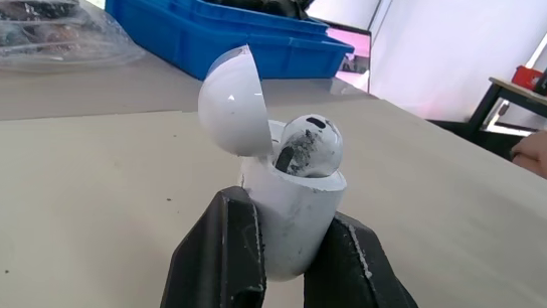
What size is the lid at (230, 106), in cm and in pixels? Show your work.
Physical span ≈ 2.1 cm
Edges: (219, 56), (242, 155)
Span in pixels = √((242 - 219)² + (155 - 56)²) = 102 px
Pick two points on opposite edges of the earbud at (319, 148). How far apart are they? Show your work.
Physical span ≈ 1.2 cm
Edges: (282, 139), (341, 154)
Span in pixels = √((341 - 282)² + (154 - 139)²) = 61 px
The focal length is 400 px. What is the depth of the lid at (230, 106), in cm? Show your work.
Depth = focal length × physical span / span in pixels = 400 × 2.1 / 102 = 8.2 cm
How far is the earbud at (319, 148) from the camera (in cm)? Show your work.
Depth = focal length × physical span / span in pixels = 400 × 1.2 / 61 = 7.9 cm
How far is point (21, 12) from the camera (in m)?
0.351
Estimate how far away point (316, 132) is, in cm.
7.9
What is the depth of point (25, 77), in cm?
34.4
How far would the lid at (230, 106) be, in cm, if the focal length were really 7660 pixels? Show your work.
Depth = focal length × physical span / span in pixels = 7660 × 2.1 / 102 = 157.7 cm
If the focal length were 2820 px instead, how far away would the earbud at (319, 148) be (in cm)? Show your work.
Depth = focal length × physical span / span in pixels = 2820 × 1.2 / 61 = 55.5 cm
